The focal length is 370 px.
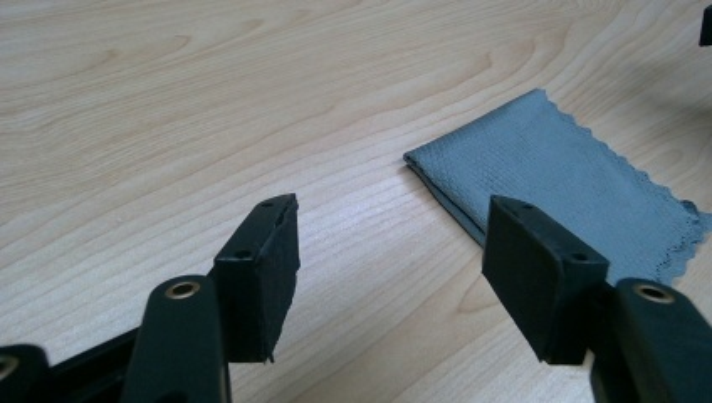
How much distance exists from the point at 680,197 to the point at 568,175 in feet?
0.239

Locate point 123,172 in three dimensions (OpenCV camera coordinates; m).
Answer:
(-0.108, -0.014, 0.168)

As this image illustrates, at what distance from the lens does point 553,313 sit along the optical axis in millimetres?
71

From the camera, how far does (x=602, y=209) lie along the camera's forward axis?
7.61 inches

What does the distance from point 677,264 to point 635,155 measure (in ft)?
0.253

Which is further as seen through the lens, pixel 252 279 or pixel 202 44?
pixel 202 44

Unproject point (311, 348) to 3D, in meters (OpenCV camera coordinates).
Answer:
(-0.017, 0.056, 0.138)

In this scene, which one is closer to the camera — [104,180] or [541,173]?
[104,180]

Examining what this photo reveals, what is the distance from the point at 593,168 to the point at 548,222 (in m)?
0.159

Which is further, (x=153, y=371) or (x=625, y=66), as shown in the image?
(x=625, y=66)

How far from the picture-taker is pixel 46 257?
0.142 meters

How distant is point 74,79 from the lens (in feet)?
0.640

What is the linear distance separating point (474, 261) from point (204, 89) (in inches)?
6.75

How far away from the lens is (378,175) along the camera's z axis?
0.189 m

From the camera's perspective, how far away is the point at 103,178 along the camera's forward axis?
0.165m

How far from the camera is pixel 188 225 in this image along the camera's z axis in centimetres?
15.8

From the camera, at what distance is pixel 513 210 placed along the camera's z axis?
0.294ft

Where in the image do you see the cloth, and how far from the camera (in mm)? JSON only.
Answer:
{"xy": [558, 190], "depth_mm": 196}
